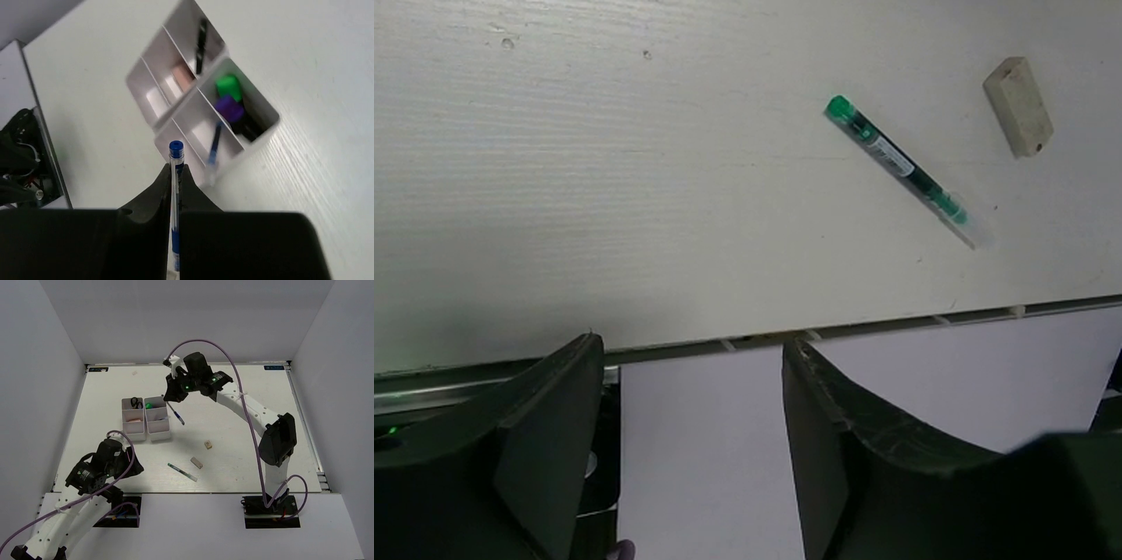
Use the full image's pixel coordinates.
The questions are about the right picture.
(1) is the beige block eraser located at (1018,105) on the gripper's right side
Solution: Yes
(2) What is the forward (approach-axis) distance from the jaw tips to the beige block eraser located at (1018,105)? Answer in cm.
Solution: 18.0 centimeters
